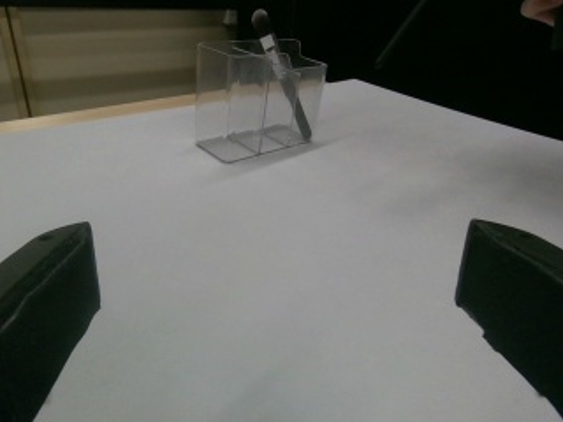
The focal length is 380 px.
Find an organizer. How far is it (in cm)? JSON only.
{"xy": [259, 92], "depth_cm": 34.7}
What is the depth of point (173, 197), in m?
0.309
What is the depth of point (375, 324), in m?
0.214
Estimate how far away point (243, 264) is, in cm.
24.8
